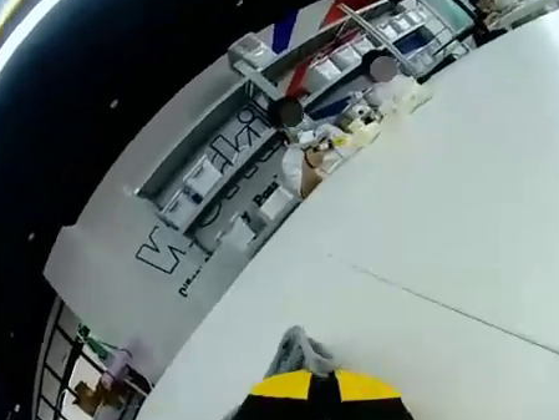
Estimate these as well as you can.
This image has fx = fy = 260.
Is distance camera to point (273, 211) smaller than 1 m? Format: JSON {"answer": false}
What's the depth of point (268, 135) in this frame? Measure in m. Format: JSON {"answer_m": 2.19}
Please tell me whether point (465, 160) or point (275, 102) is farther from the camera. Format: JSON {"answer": "point (275, 102)"}
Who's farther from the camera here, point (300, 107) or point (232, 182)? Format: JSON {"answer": "point (232, 182)"}
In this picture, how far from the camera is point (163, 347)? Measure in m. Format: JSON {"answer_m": 2.46}
